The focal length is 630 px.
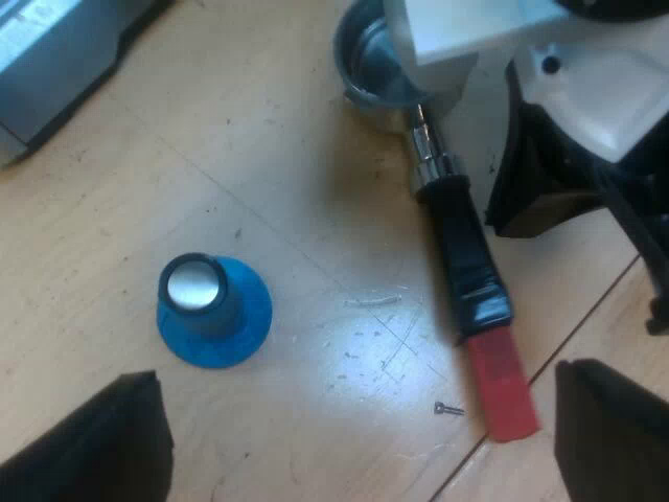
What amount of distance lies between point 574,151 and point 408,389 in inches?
5.39

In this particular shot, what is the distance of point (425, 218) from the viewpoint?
0.307m

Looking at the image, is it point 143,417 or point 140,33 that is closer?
point 143,417

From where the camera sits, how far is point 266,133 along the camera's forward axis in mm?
310

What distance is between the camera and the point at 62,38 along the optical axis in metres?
0.264

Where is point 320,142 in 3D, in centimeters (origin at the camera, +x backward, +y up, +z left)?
(-31.1, 6.1, 1.1)

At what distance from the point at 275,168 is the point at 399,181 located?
6.1 cm

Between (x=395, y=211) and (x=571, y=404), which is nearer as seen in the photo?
(x=571, y=404)

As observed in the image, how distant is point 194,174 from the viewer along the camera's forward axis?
0.304 meters

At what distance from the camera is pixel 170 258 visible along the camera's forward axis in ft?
0.968

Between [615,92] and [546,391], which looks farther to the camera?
[546,391]

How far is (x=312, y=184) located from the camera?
12.07 inches

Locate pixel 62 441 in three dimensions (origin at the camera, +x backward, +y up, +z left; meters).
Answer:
(-0.090, -0.024, 0.039)

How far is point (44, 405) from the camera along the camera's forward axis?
27.8cm

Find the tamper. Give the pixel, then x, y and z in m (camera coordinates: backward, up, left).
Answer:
(214, 312), at (-0.227, -0.016, 0.046)

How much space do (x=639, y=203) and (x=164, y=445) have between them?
0.144 metres

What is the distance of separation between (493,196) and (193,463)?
17.3 centimetres

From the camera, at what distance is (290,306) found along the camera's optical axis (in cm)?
29.4

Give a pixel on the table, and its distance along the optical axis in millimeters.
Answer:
(105,230), 295 millimeters
